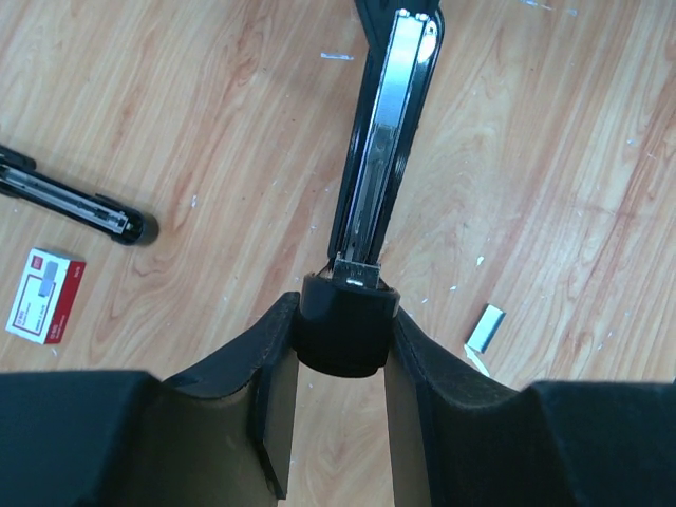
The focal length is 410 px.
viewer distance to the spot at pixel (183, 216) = 321 mm
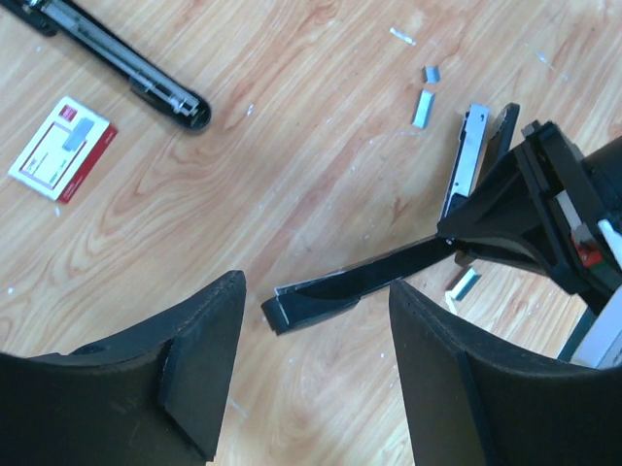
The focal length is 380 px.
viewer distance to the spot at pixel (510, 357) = 74 mm
